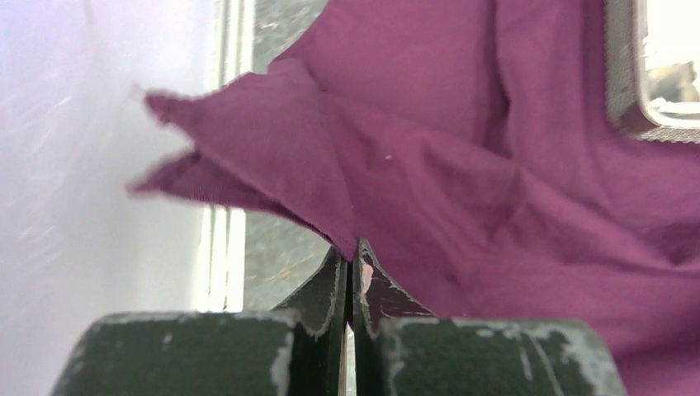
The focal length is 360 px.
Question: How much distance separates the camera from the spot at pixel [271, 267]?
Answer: Depth: 40.3 centimetres.

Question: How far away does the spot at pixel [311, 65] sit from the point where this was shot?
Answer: I'd say 38.9 centimetres.

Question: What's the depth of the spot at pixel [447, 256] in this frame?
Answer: 35.0 centimetres.

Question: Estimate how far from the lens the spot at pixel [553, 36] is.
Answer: Looks like 37.6 centimetres.

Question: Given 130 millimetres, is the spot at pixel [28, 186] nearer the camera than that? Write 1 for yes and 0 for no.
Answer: 0

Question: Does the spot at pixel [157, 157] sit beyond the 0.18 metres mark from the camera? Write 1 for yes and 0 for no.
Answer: 1

